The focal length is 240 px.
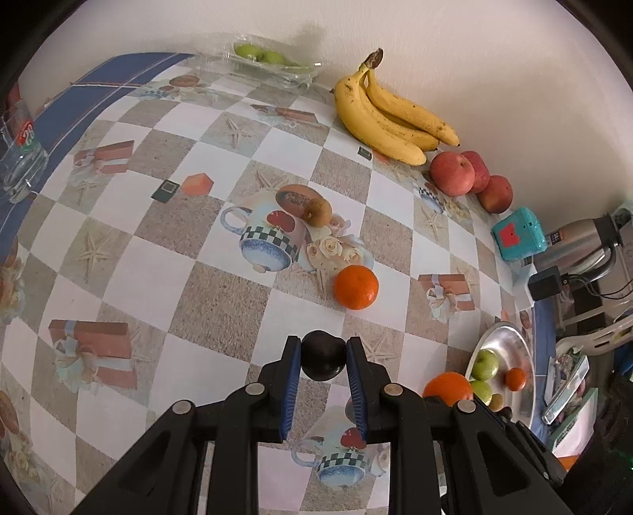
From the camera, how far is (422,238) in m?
0.272

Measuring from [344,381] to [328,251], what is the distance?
11.4cm

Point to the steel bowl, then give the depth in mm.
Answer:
(503, 337), 260 mm

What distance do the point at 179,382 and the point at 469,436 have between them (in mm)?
173

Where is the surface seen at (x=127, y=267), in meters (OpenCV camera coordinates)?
(-0.155, -0.009, 0.150)

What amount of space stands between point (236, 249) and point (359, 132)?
0.746 ft

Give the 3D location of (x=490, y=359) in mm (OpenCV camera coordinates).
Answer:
(189, 90, 212)

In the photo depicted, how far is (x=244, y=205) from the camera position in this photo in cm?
20.5

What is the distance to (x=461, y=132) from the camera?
0.346m

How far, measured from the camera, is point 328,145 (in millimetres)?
267

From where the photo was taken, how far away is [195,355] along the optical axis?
0.153 meters

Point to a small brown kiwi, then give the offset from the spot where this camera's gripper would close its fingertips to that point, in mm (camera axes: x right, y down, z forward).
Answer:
(315,212), offset (-4, -92, 76)

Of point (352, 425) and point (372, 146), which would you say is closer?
point (352, 425)

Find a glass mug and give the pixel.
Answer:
(20, 159)

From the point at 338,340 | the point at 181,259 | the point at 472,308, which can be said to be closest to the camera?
the point at 338,340

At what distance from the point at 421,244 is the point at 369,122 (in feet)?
0.579

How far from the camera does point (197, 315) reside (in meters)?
0.163

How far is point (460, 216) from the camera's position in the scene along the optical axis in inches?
12.92

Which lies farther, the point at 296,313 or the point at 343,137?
the point at 343,137

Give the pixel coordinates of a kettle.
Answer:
(582, 246)

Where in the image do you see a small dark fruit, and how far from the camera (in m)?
[323,355], 0.115 m

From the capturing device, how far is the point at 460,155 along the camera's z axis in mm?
297

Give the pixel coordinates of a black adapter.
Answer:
(548,282)
